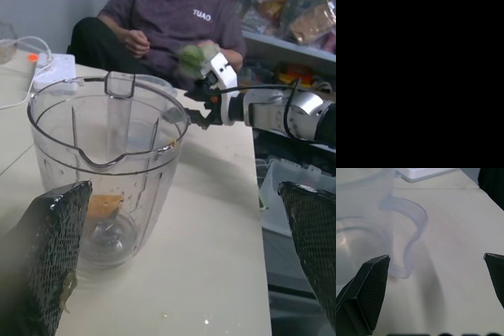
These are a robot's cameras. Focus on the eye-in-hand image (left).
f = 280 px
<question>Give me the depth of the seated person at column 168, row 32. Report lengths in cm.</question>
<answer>About 105.0 cm</answer>
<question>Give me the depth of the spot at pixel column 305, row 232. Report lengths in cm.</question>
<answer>About 8.4 cm</answer>
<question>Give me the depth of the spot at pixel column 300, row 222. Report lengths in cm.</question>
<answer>About 8.7 cm</answer>
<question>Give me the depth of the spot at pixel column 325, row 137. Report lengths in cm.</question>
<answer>About 37.0 cm</answer>
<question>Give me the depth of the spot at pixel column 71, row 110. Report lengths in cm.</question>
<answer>About 25.6 cm</answer>
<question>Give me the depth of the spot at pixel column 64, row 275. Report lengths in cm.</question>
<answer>About 7.4 cm</answer>
